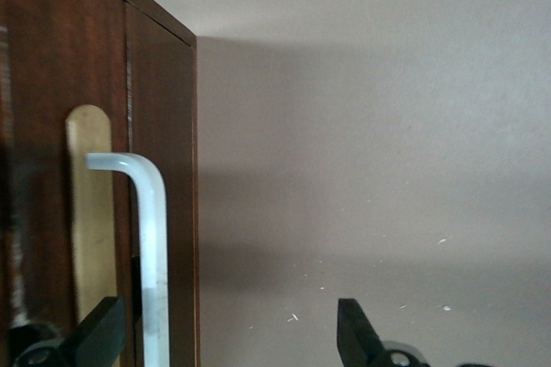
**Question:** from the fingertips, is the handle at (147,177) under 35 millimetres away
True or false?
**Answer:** False

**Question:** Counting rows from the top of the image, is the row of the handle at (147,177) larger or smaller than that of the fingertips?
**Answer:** Smaller

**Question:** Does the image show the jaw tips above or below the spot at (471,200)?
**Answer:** Below

